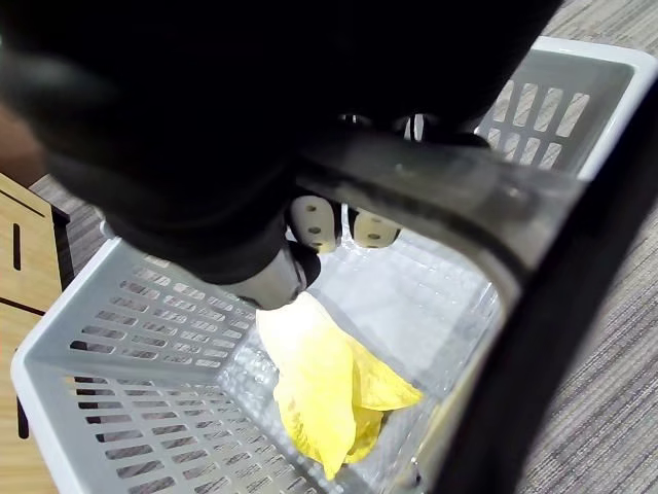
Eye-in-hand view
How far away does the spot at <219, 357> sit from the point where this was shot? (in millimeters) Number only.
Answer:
337
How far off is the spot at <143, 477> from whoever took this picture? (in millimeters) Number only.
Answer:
183
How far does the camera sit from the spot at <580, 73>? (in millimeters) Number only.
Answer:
166
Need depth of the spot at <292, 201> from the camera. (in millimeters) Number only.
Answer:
82
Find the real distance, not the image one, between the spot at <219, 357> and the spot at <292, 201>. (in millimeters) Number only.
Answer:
301
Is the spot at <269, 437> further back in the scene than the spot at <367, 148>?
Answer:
Yep.
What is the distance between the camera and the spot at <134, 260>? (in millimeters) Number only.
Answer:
234
